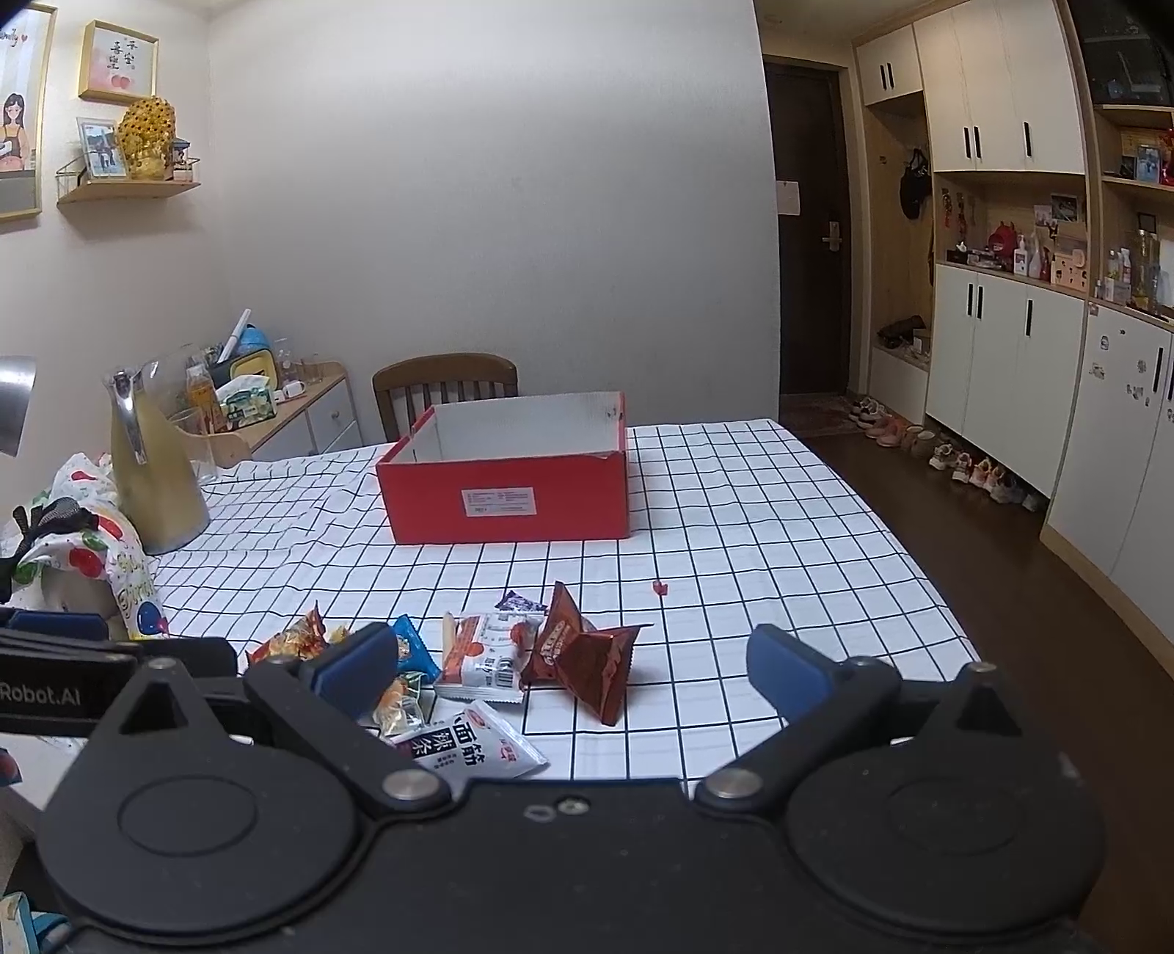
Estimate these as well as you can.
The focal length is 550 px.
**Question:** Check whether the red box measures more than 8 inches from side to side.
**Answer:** yep

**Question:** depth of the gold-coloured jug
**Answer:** Looks like 25 inches.

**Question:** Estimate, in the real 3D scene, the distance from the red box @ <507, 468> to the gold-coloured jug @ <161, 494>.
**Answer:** approx 21 inches

